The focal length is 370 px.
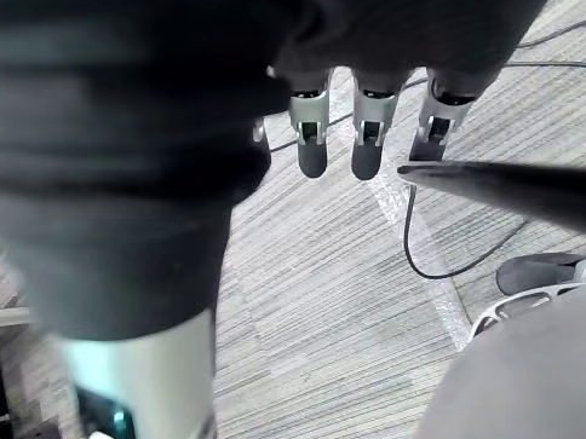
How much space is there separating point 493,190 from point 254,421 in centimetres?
81.5

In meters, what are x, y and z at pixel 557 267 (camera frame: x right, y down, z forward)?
(0.366, 0.067, 0.487)

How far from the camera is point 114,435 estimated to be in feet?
0.215

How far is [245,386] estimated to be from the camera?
0.770 m

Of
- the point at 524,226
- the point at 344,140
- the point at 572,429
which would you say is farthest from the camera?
the point at 344,140

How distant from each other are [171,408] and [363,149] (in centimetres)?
12.8

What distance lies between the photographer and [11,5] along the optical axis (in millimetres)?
40

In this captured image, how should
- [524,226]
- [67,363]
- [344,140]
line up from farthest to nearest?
1. [344,140]
2. [524,226]
3. [67,363]

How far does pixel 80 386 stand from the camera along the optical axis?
6.5 centimetres

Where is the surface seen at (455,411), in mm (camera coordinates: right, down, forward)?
(76, 89, 162)

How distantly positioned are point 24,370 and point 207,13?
5.079ft

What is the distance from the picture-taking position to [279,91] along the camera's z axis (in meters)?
0.063

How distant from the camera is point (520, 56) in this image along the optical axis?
1.881 feet

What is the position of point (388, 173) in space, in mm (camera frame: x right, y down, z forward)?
(174, -83, 664)

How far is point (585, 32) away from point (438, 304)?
1.518 feet

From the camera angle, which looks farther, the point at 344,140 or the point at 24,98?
the point at 344,140

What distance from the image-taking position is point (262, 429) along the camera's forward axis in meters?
0.740

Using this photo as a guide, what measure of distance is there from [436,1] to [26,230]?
76 millimetres

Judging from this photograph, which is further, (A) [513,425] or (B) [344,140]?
(B) [344,140]

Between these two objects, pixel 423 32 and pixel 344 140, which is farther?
pixel 344 140

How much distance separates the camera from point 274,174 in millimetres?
784

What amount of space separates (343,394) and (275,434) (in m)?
0.181

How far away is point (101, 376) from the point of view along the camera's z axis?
6.3cm
